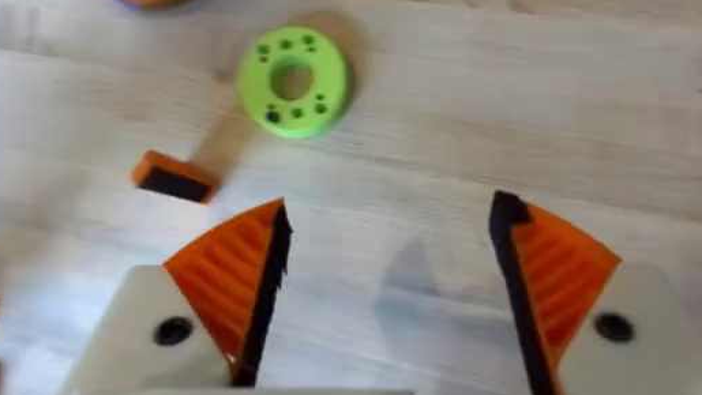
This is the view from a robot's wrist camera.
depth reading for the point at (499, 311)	35.7 cm
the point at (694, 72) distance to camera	35.6 cm
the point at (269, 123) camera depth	40.0 cm
